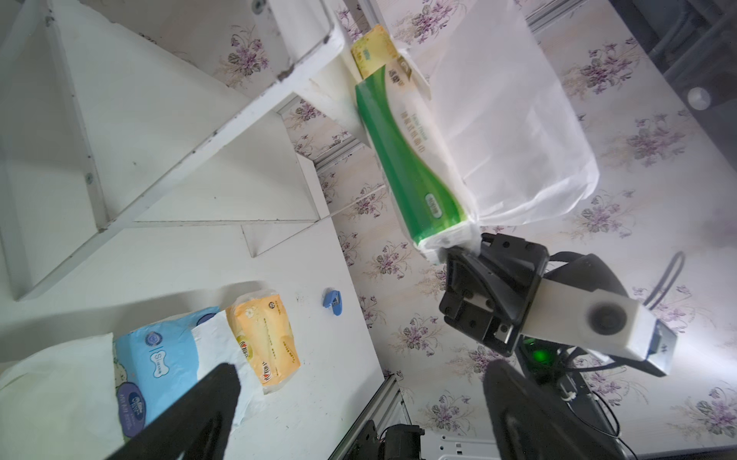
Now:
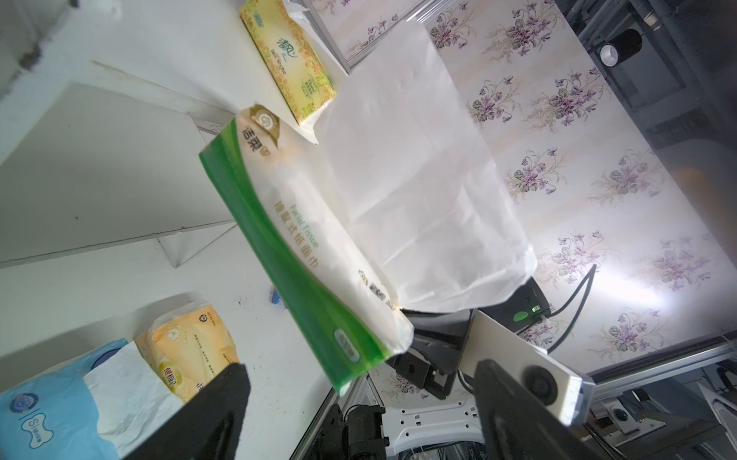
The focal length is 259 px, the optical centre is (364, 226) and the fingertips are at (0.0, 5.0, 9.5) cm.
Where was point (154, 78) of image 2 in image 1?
[330, 92]
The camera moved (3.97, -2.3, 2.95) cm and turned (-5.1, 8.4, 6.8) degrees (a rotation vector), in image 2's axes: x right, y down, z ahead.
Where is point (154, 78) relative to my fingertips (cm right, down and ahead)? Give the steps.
Same point in image 1: (330, 92)
Lens distortion: small
Corrected for the turn = (330, 92) rotated by (5.1, -8.4, -6.8) degrees = (269, 64)
Disparity in x = 269 - 154 = 115 px
Pixels from centre = 269 - 364 = -95 px
Depth = (focal length · move right - pixels from centre · move ahead) / disparity = (259 · 3.97 - (-95) · 2.95) / 115 = (1028.23 - (-280.25)) / 115 = 1308.48 / 115 = 11.4 cm
Right of the camera ≈ -9.2 cm
Down from the camera ≈ -6.2 cm
From the fingertips = (right, down, depth) - fingertips = (-9.2, -6.2, 11.4) - (0.0, 5.0, 9.5) = (-9.2, -11.2, 1.9) cm
Between the fingers? no
